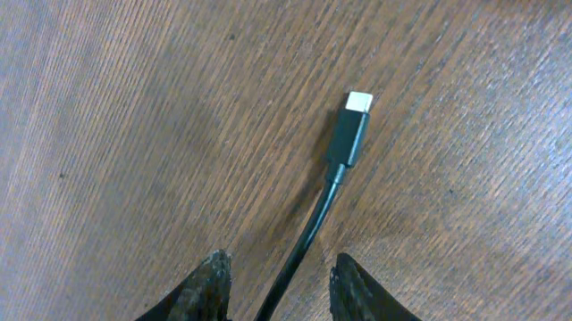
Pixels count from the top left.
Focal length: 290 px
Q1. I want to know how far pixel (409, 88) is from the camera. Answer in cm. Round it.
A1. It's 10 centimeters away.

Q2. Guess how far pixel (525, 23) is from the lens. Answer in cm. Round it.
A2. Somewhere near 9 centimeters.

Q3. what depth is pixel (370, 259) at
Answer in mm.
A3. 107 millimeters, roughly.

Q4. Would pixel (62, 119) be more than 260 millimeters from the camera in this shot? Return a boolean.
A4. False

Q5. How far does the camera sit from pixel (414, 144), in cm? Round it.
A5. It's roughly 10 centimeters from the lens.

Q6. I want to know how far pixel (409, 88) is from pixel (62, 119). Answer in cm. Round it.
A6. ~17 centimeters

